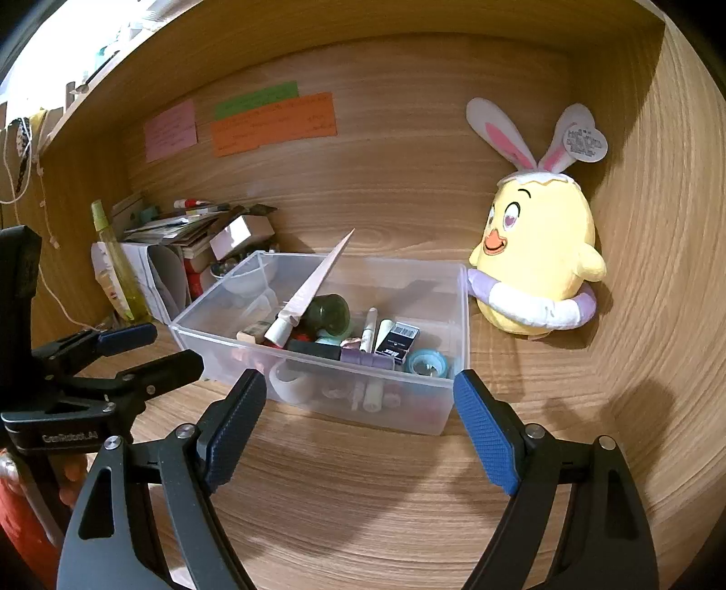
Q1. Depth estimate for the surface at (181, 420), please. Reply in plain English.
A1. Somewhere near 22.1 cm.

Q2. Which is farther out, the surface at (302, 417) or the surface at (183, 253)? Reply in plain English.
A2. The surface at (183, 253).

Q3. What's the depth to the surface at (501, 273)? Reply in plain English.
A3. Roughly 23.7 cm from the viewpoint.

Q4. Estimate the distance between the camera and the surface at (210, 204). Reply in plain English.
A4. It's roughly 40.3 cm from the lens.

